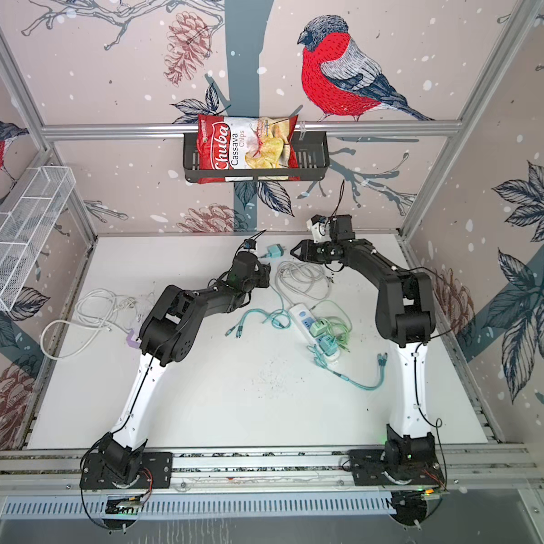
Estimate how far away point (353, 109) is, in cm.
95.4
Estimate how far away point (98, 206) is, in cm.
119.7
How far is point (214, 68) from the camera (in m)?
0.87
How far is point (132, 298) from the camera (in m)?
1.04
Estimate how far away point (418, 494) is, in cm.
71.1
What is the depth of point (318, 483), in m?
0.73
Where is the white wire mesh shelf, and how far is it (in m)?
(18, 235), 0.811 m
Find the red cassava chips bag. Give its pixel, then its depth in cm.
(224, 142), 90.8 cm
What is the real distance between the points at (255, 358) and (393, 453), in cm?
38.8
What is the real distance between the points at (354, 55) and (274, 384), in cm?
88.4
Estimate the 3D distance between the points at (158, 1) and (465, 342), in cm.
122.6
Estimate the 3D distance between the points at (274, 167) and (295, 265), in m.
0.35
